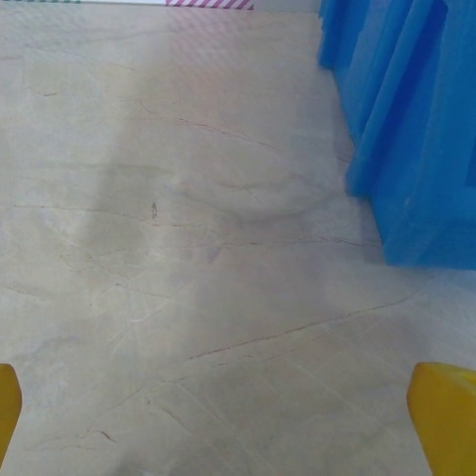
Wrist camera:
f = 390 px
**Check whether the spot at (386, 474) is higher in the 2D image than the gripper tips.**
no

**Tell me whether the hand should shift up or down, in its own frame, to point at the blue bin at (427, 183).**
up

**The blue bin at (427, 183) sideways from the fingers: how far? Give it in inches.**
2.9in right

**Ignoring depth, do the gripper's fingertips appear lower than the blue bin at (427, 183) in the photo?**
yes

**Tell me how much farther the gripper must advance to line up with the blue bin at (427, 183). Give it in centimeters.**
5.7cm

